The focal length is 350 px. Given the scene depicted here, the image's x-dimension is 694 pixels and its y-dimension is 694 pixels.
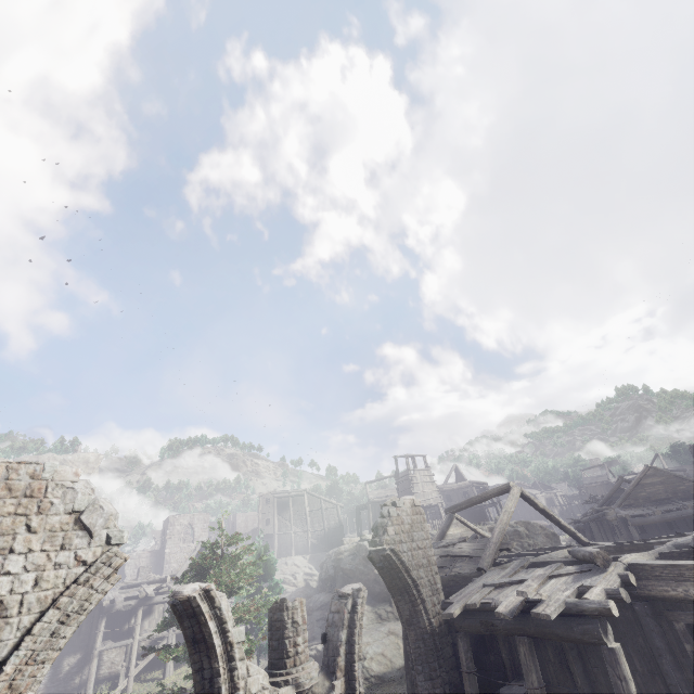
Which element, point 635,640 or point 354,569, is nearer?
point 635,640

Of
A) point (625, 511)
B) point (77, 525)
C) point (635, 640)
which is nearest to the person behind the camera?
point (77, 525)

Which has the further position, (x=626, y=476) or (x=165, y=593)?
(x=626, y=476)

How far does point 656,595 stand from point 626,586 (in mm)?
674

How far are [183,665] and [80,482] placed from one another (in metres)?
31.3

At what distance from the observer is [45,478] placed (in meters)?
6.61

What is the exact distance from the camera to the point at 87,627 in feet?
83.2

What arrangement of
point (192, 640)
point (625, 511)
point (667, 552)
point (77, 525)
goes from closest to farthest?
point (77, 525) < point (192, 640) < point (667, 552) < point (625, 511)

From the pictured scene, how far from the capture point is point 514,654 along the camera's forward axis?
11586 millimetres

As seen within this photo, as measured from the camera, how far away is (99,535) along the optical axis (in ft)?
22.2

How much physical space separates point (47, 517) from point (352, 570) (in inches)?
1050

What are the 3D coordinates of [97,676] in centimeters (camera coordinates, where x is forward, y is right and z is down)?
(2444, -1760, 2318)

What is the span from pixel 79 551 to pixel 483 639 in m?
13.5

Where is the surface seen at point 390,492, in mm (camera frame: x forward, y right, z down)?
(49062, 6209, 20622)

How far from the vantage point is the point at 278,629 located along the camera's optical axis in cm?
846

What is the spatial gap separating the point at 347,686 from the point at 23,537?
8.25 metres

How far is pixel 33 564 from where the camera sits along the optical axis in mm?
6012

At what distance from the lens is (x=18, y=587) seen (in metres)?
5.79

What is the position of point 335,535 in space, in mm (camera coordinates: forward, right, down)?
(52250, -1714, 28329)

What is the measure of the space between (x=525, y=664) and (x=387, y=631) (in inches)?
659

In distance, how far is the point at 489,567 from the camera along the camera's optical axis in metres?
13.3

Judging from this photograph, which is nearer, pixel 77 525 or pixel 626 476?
pixel 77 525

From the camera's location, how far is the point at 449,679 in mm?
11539
